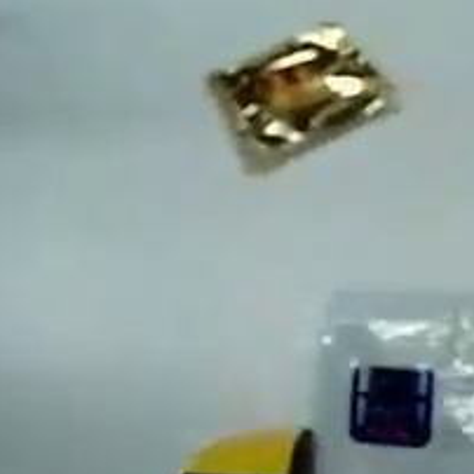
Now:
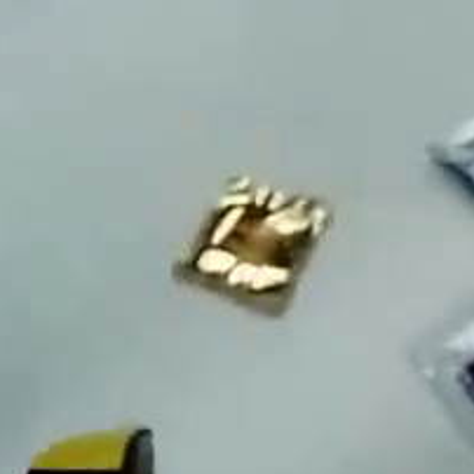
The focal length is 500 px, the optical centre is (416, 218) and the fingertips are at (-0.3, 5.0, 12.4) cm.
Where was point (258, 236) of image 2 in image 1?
[307, 86]
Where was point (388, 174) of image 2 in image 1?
out of view
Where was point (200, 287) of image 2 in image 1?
[219, 105]
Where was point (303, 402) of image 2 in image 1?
[204, 270]
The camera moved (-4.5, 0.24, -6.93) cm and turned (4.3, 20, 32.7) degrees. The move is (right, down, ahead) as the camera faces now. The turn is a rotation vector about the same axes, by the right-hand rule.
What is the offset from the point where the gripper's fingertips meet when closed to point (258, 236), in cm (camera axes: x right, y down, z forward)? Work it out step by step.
In image 1: (307, 86)
Lens distortion: small
Corrected for the turn = (307, 86) rotated by (-4.3, -20, -32.7) degrees = (56, 251)
Disparity in x = 56 - 258 = -202 px
Pixels from centre = 56 - 416 = -360 px
Depth = (focal length * move right - pixels from centre * move ahead) / disparity = (500 * (-4.5) - (-360) * (-6.93)) / (-202) = (-2250 - 2494.8) / (-202) = -4744.8 / (-202) = 23.5 cm
Right of the camera ≈ -7.7 cm
Down from the camera ≈ 0.9 cm
Offset = (right, down, depth) - fingertips = (-7.7, 0.9, 23.5) - (-0.3, 5.0, 12.4) = (-7.4, -4.1, 11.1) cm
Would closing now pinch that exact spot? no
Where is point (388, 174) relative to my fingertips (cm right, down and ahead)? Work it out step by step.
In image 1: out of view, so can't triangulate
Estimated depth ≈ 25.7 cm
Right of the camera = (x - centre x) * depth / focal length = (388 - 416) * 25.7 / 500 = -1.4 cm
Down from the camera = (y - centre y) * depth / focal length = (174 - 218) * 25.7 / 500 = -2.3 cm
Offset = (right, down, depth) - fingertips = (-1.4, -2.3, 25.7) - (-0.3, 5.0, 12.4) = (-1.1, -7.3, 13.3) cm
Would closing now pinch that exact spot? no
